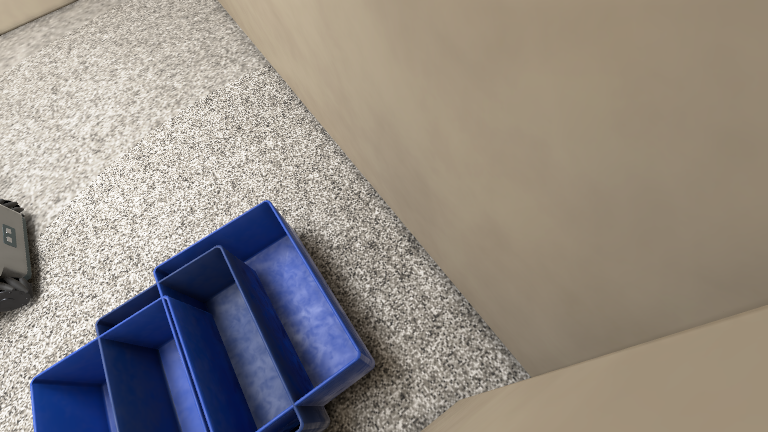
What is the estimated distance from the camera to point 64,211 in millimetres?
1440

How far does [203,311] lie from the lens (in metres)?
1.08

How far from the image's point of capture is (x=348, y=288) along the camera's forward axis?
1.11 metres

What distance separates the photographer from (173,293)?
1004 millimetres

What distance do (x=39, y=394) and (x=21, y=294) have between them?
534 millimetres

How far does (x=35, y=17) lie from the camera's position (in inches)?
89.48

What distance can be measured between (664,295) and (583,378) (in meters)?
0.32

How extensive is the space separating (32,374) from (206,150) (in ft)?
3.13

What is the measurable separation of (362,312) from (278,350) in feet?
0.91

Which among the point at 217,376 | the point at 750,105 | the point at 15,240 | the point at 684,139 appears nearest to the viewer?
the point at 750,105

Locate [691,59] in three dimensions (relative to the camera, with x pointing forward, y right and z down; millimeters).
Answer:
(212, 188, -96)

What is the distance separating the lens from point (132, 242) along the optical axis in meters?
1.32

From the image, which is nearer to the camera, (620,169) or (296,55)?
(620,169)

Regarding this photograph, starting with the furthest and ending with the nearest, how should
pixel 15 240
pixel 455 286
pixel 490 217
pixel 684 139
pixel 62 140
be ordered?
1. pixel 62 140
2. pixel 15 240
3. pixel 455 286
4. pixel 490 217
5. pixel 684 139

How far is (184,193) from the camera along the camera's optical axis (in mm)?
1399

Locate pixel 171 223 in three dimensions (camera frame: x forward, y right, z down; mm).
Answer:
(1335, -818, 29)

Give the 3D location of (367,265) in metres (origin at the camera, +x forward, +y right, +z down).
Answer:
(1.143, -0.054, 0.163)

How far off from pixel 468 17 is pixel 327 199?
0.99 m

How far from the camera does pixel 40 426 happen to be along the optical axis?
2.734 ft

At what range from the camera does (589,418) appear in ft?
0.24

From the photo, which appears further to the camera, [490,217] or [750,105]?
[490,217]

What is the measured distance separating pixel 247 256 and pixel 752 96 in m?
1.22
